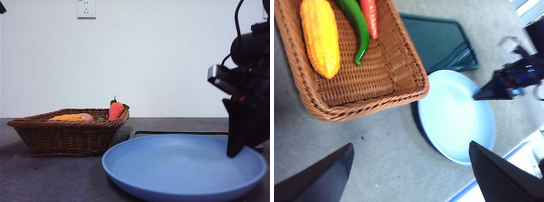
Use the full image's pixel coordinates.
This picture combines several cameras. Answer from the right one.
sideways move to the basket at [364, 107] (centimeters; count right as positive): -6.3
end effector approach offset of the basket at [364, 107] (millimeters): 126
